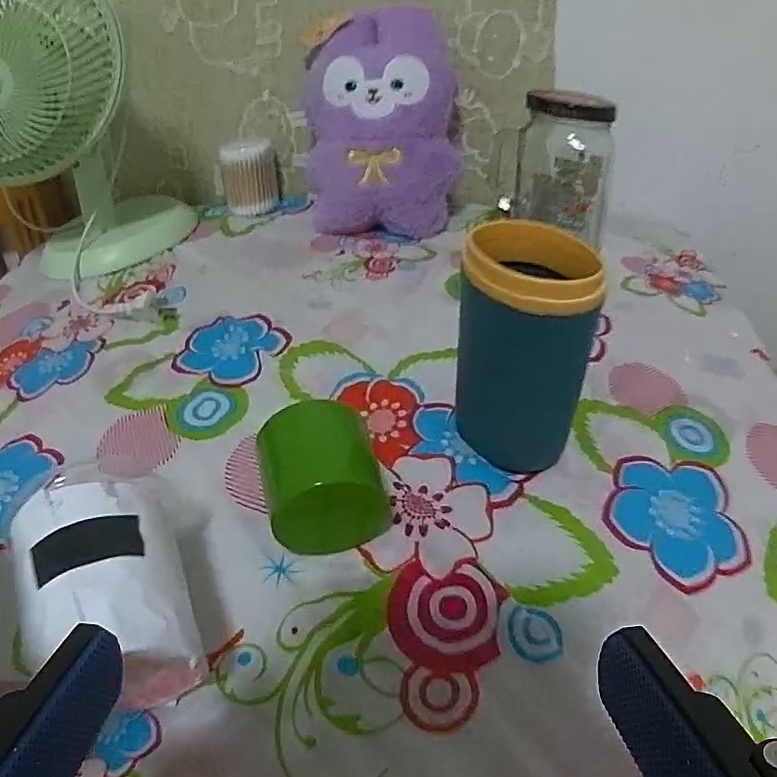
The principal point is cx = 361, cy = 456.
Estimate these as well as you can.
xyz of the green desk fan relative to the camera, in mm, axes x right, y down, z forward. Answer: (-257, -317, 287)
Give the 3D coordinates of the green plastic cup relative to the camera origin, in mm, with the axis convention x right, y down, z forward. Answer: (-16, 2, 223)
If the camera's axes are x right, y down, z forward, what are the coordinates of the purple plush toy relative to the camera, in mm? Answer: (18, -329, 408)
